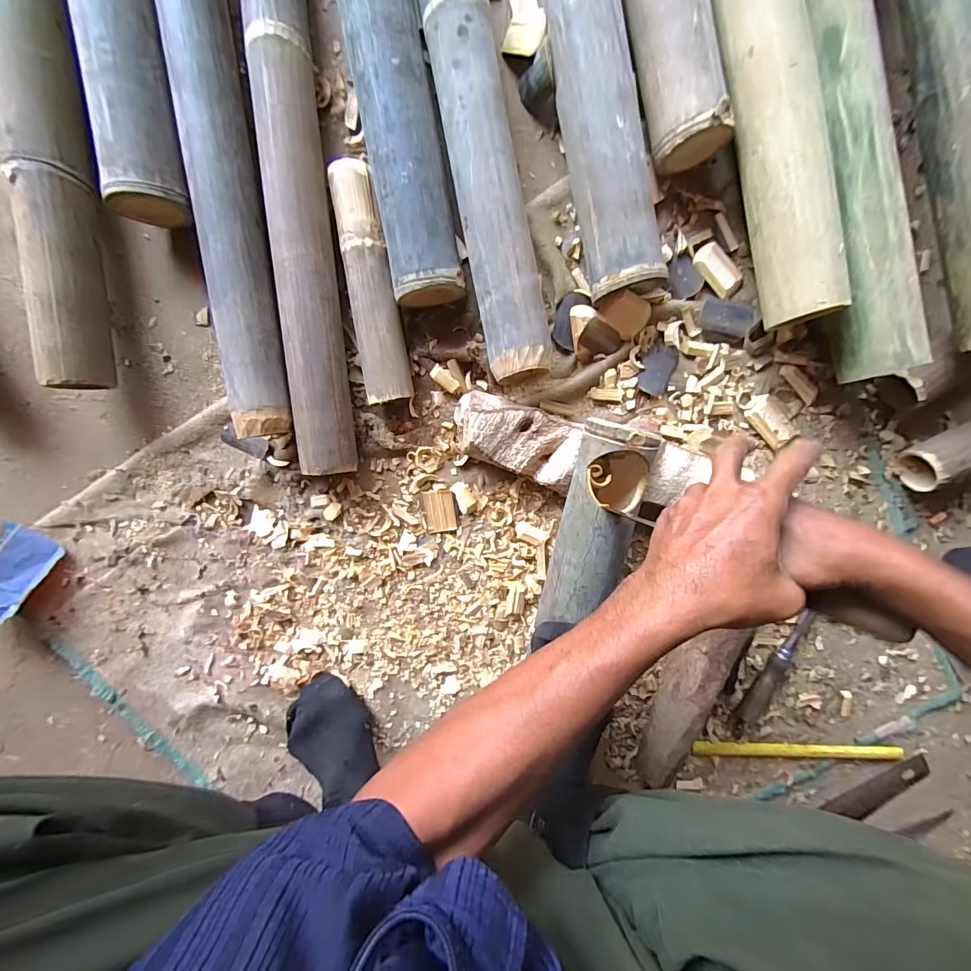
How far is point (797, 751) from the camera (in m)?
0.59
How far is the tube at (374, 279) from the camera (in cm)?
46.9
